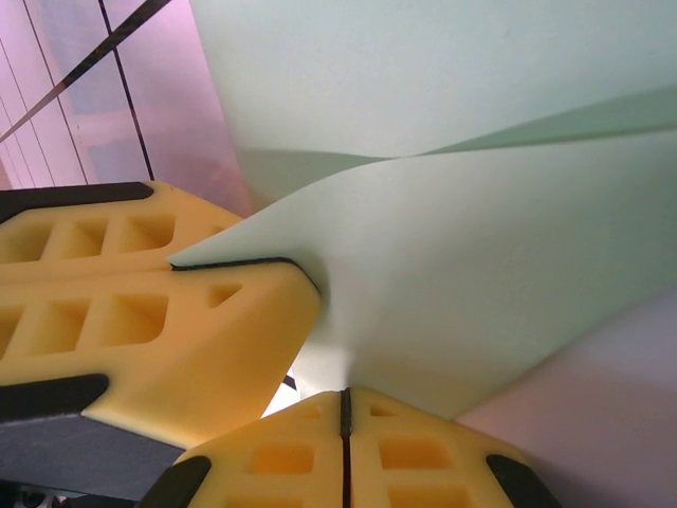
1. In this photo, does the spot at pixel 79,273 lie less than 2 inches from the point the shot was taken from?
No
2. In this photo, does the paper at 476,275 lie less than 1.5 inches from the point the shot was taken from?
No
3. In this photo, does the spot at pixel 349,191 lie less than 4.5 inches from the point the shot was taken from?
Yes
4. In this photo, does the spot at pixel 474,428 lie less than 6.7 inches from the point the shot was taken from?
Yes
